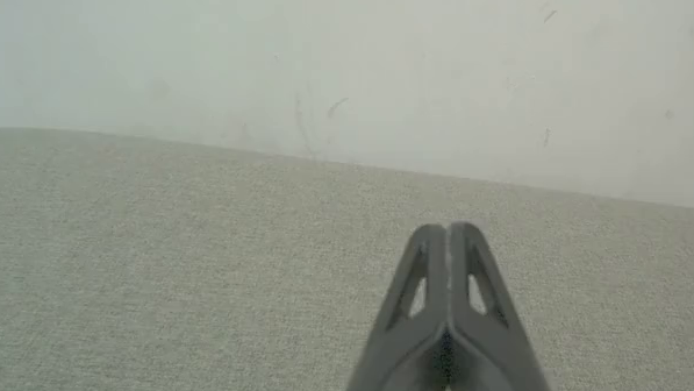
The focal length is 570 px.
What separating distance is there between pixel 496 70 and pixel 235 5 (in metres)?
0.265

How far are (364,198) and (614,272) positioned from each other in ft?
0.617

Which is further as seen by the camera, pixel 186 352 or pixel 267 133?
pixel 267 133

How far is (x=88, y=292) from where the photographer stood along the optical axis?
0.327m

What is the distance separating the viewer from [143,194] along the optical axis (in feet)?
1.383

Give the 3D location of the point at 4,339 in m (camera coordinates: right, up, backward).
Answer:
(-0.157, -0.067, -0.299)

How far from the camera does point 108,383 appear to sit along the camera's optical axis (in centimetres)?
27.3

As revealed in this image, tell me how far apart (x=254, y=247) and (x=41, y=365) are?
12.3 cm

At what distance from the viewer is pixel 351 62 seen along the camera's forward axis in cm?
59.6

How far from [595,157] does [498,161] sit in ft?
0.361

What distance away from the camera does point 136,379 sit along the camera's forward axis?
0.274 metres

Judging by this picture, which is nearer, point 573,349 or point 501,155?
point 573,349

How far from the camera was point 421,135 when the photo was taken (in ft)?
2.044

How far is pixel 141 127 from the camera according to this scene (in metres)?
0.676

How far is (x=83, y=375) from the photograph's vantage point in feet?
0.914

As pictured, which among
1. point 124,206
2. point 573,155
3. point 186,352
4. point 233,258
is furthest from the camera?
point 573,155

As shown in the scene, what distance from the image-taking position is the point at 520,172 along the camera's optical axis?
0.626 m

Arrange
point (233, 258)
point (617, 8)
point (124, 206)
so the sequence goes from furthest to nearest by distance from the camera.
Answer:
point (617, 8), point (124, 206), point (233, 258)

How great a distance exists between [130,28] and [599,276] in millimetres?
510

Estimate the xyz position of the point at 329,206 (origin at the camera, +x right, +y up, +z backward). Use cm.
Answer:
(-1.1, -0.8, -41.7)

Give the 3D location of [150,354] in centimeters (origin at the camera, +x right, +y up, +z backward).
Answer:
(-8.9, -7.4, -28.7)

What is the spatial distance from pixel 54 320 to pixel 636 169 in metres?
0.556

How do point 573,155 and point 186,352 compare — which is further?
point 573,155
